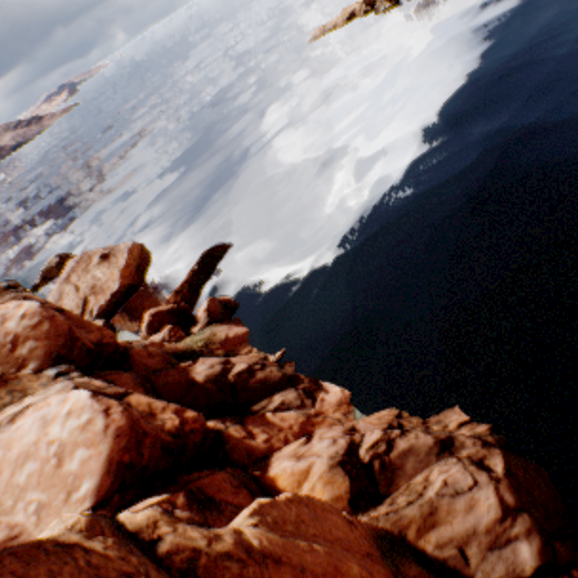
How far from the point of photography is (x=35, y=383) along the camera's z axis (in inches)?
431

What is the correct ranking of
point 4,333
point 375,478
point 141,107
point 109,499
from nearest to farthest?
point 109,499 < point 375,478 < point 4,333 < point 141,107

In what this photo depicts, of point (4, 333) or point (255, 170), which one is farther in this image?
point (255, 170)

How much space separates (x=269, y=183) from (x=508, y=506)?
20612 millimetres

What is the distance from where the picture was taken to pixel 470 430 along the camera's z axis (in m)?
10.4

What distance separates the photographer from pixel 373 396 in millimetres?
12806

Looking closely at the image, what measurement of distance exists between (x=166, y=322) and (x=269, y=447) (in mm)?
8739

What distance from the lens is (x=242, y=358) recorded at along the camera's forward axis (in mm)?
15634

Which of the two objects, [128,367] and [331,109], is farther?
[331,109]

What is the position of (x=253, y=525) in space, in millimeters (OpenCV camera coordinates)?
(-292, 2269, 6346)

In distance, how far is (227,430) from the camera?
1151 cm

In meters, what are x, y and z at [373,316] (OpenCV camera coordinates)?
(2.12, 0.62, 14.84)

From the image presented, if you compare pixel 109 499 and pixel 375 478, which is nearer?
pixel 109 499

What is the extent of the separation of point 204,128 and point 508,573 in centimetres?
4142

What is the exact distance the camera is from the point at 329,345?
1509cm

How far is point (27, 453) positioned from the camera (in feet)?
29.9

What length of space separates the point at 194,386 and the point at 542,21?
20.0 meters

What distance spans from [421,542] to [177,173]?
33295mm

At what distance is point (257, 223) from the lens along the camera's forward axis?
24.2 m

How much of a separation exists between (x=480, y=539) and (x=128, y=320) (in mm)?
18453

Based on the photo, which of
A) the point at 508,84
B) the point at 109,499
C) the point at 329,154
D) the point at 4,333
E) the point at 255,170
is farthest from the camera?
the point at 255,170

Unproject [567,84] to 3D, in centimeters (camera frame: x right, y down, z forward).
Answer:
(878, -645, 1759)

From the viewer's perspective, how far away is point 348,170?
22.9 meters
